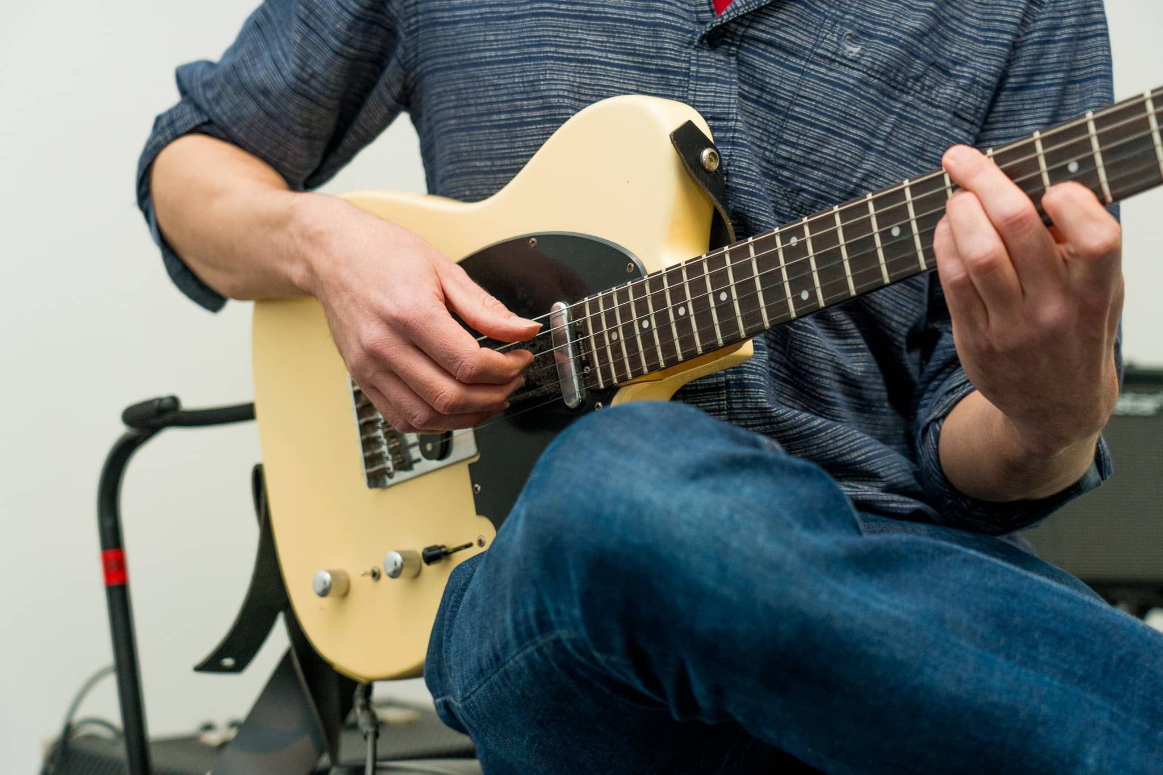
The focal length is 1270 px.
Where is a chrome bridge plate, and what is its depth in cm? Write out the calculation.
Pixel: (402, 447)
Opposite edges: (357, 436), (473, 456)
Size in pixels = √((473 − 357)² + (456 − 436)²) = 118 px
True size ≈ 7.2 cm
Distance from the camera = focal length × true size / size in pixels = 1270 × 7.2 / 118 = 77.5 cm
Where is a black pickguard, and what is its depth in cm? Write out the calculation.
Pixel: (542, 402)
Opposite edges: (496, 526), (563, 233)
Size in pixels = √((563 − 496)² + (526 − 233)²) = 301 px
True size ≈ 16.7 cm
Distance from the camera = focal length × true size / size in pixels = 1270 × 16.7 / 301 = 70.5 cm
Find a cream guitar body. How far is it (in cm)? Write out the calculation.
Pixel: (444, 496)
Opposite edges: (296, 612), (668, 101)
Size in pixels = √((668 − 296)² + (612 − 101)²) = 632 px
True size ≈ 37.6 cm
Distance from the camera = focal length × true size / size in pixels = 1270 × 37.6 / 632 = 75.6 cm
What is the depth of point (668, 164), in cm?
65.8
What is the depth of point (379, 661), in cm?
77.4
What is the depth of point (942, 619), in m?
0.467
